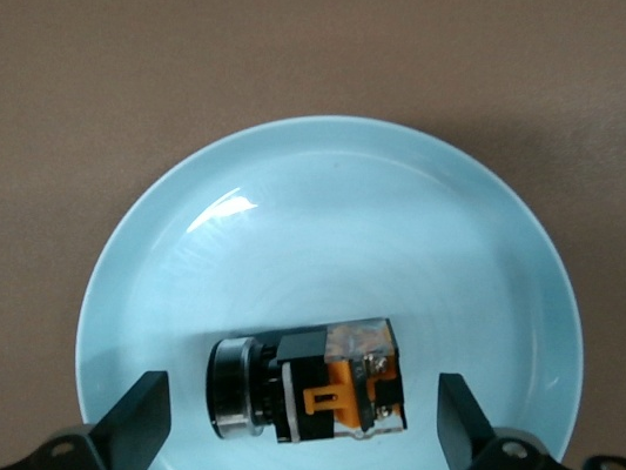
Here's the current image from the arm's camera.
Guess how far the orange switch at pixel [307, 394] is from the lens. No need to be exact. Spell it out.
One hundred fifty-two millimetres.
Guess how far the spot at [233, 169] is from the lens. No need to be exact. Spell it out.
One hundred sixty-eight millimetres.
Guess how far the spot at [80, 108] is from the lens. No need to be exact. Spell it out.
One hundred seventy-nine millimetres.
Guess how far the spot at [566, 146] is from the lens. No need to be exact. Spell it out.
One hundred seventy-two millimetres.
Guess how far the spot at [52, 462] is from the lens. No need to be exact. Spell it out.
One hundred three millimetres.
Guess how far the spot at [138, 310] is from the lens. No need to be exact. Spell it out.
One hundred seventy-eight millimetres.
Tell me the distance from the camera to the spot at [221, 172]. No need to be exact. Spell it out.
One hundred sixty-eight millimetres.
